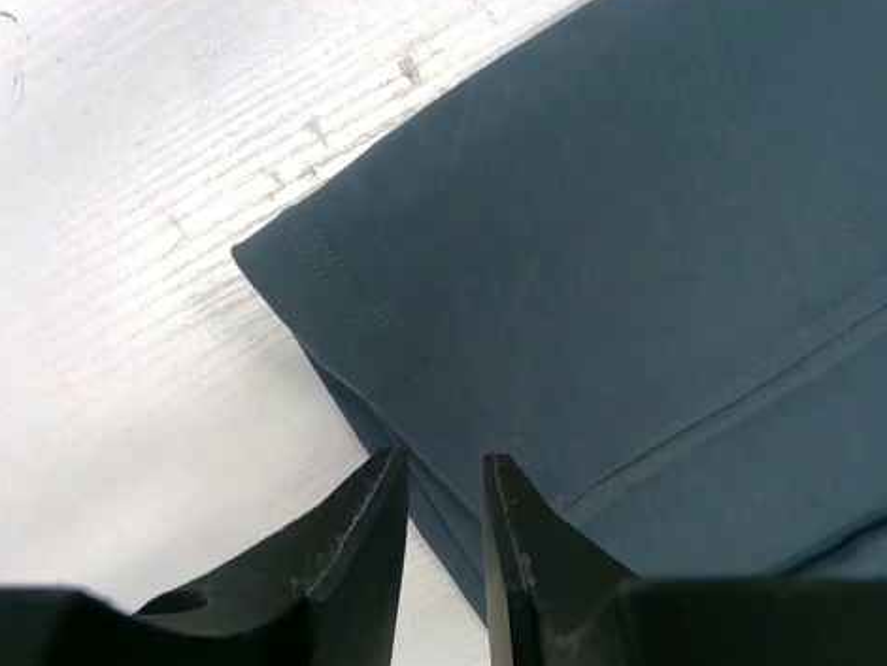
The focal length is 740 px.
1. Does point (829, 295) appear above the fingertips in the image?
yes
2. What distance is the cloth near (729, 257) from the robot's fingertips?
about 11.5 cm
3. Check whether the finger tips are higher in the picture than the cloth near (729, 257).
no
